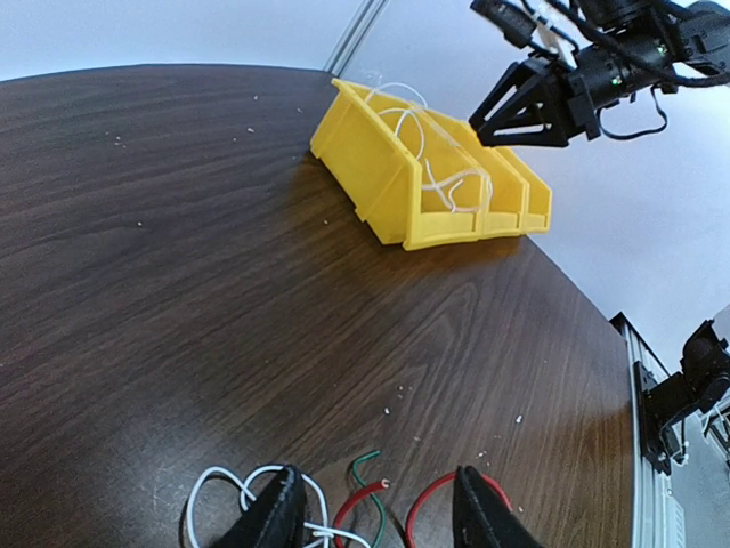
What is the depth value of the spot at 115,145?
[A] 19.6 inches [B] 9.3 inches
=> [B] 9.3 inches
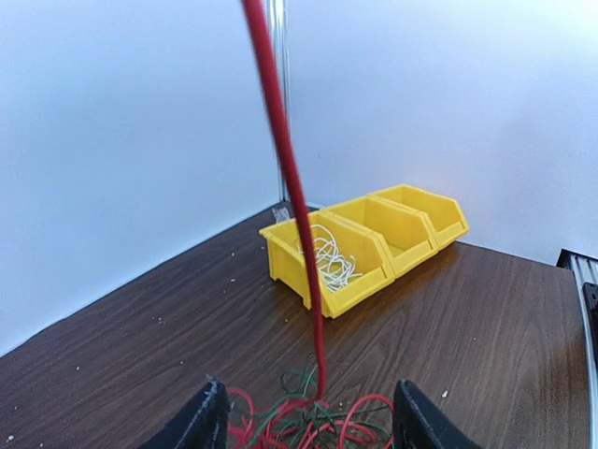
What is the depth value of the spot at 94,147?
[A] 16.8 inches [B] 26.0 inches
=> [A] 16.8 inches
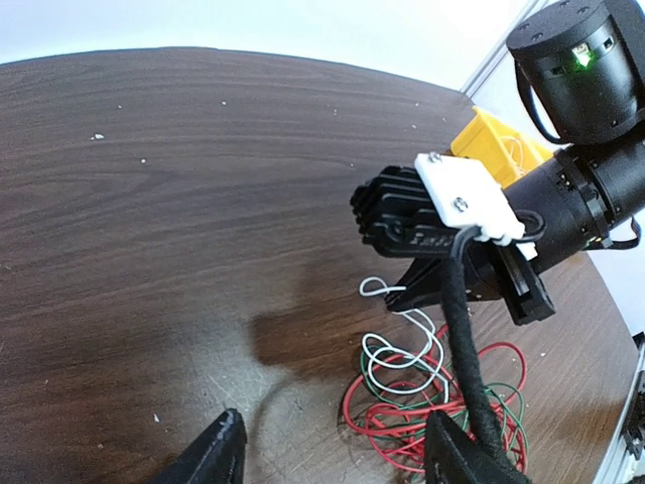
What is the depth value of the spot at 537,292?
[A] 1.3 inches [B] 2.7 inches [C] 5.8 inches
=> [C] 5.8 inches
